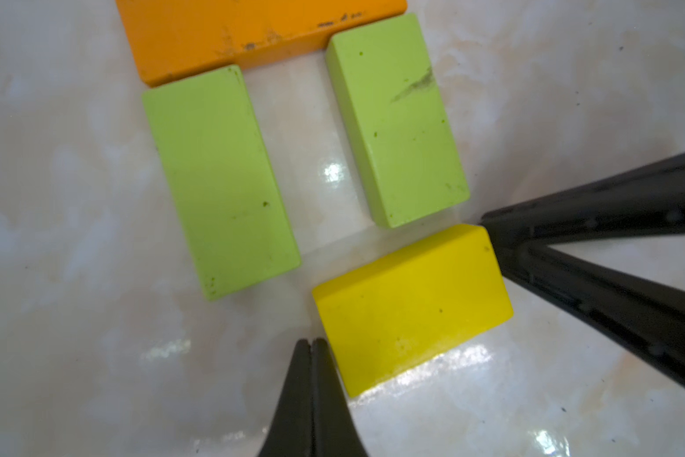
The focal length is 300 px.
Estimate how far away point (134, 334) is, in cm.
9.6
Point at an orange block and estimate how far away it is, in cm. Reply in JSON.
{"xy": [256, 8], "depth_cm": 9.0}
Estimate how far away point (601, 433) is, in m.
0.117
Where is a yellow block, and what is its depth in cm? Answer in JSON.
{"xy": [406, 307], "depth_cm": 8.8}
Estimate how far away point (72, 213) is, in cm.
9.4
